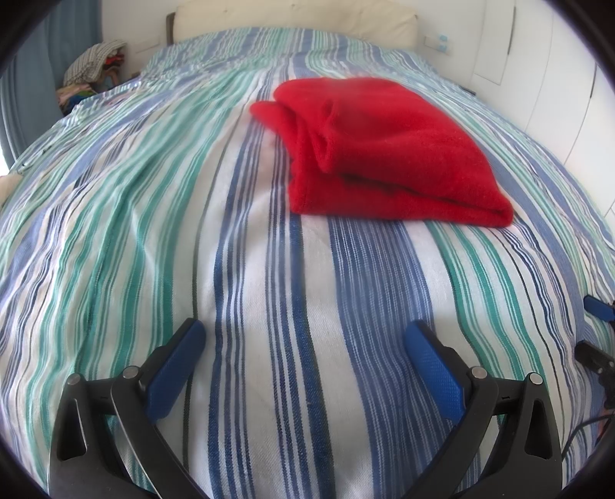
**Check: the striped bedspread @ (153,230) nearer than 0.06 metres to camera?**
no

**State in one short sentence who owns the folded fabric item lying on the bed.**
The photo can't show who owns it.

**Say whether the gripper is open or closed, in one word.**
Open

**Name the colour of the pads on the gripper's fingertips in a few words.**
Blue.

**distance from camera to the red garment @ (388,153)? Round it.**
0.11 metres

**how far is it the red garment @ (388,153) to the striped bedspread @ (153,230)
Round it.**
0.14 metres

